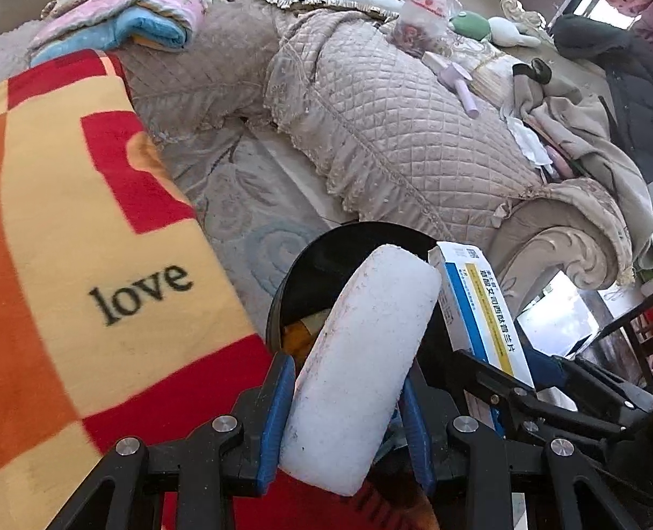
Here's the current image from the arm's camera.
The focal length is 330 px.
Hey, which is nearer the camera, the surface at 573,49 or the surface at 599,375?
surface at 599,375

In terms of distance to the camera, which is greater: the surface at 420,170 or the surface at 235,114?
surface at 235,114

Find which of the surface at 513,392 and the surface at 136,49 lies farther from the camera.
surface at 136,49

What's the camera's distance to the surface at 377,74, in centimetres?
72.4

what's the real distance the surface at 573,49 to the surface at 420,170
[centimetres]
91.8

